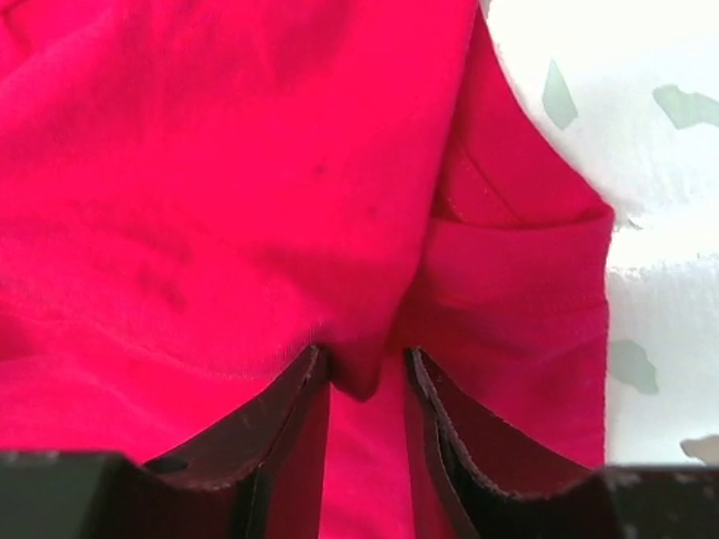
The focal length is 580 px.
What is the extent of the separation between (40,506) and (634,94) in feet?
0.442

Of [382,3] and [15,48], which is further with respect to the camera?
[15,48]

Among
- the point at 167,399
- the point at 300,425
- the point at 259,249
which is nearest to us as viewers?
the point at 300,425

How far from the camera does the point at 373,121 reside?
5.48 inches

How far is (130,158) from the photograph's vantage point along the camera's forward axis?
15.5 centimetres

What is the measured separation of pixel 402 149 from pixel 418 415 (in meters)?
0.065

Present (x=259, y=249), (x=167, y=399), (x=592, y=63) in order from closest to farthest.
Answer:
(x=592, y=63), (x=259, y=249), (x=167, y=399)

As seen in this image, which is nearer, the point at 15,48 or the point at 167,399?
the point at 15,48

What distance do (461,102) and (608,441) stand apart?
0.320 ft

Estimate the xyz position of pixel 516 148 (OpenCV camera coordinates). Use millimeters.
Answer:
(37, -29, 136)

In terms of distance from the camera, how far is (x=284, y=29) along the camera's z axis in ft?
0.453

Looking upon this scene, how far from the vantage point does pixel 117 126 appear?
0.150 meters

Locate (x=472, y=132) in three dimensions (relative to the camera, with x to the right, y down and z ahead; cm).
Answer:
(2.7, -3.3, 13.8)

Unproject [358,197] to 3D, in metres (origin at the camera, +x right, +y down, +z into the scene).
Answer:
(0.000, -0.018, 0.144)

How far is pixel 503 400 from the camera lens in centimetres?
15.4

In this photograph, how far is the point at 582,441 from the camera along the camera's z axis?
5.88 inches

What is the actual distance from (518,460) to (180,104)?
0.119 metres

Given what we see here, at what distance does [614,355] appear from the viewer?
14.5 centimetres

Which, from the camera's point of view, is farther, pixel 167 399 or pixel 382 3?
pixel 167 399

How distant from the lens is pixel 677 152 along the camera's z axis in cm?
12.8

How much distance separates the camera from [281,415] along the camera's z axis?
96 mm

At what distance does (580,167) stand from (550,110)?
15 millimetres

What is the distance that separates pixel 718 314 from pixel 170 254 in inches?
5.57
